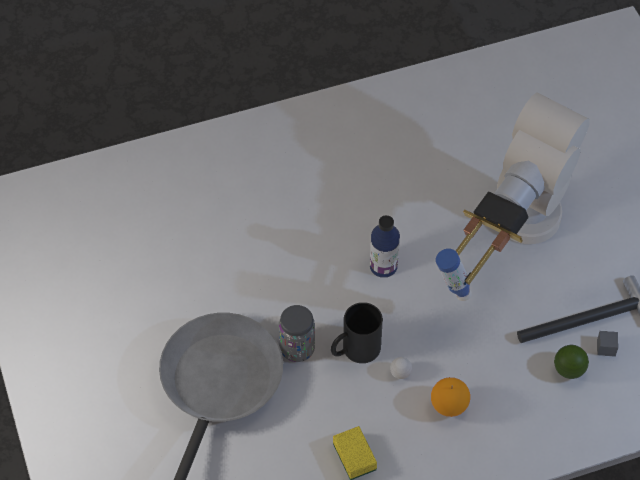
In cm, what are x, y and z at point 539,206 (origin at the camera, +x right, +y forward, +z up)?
(43.6, 321.8, 6.7)

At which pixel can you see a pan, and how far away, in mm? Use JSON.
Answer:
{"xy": [219, 372], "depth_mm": 3164}

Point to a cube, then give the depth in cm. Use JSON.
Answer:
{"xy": [607, 343], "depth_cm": 316.3}

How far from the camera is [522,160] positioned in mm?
3127

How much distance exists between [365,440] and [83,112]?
1.595 metres

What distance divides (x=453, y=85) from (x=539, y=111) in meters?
0.468

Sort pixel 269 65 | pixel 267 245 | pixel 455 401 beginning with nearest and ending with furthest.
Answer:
pixel 455 401 → pixel 267 245 → pixel 269 65

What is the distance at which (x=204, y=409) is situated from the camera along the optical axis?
311.9cm

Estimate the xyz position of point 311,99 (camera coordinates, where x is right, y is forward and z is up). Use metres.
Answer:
(-0.019, 3.540, 0.307)

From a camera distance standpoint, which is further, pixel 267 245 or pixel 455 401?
pixel 267 245

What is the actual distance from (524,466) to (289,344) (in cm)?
50.3

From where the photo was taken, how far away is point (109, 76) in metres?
4.354

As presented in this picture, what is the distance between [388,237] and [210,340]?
0.407 meters

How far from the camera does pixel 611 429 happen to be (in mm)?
3100

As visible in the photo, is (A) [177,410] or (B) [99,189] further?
(B) [99,189]

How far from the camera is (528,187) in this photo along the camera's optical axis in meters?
3.111

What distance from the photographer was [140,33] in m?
4.437

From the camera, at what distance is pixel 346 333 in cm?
310.9

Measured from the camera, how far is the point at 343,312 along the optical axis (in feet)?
10.640
